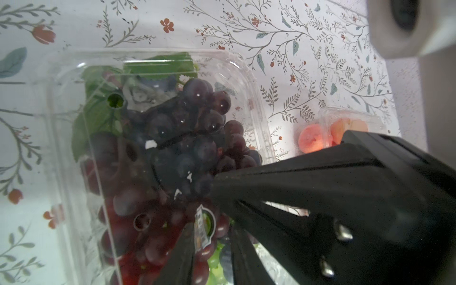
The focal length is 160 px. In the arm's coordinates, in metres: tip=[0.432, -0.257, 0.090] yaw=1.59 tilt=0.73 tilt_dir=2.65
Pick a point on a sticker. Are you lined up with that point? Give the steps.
Sticker: pixel (203, 229)
Spot straight below the gripper: (215, 229)
Gap right in the image ≈ -0.009 m
Gap up in the image ≈ 0.003 m
Image right, in the arm's axes = (cos(yaw), sin(yaw)) = (cos(1.59), sin(1.59)) = (-0.019, 1.000)
Image up, in the arm's axes = (-sin(yaw), cos(yaw)) = (-1.000, -0.019)
Move = gap right × image right + gap up × image up = -0.009 × (-0.019, 1.000) + 0.003 × (-1.000, -0.019) = (-0.003, -0.009) m
New position = tip + move = (0.432, -0.257) + (-0.003, -0.009) = (0.429, -0.266) m
Length of the move = √((-0.003)² + (-0.009)²) = 0.009 m
Lined up (within 0.02 m)? 0.009 < 0.02, so yes
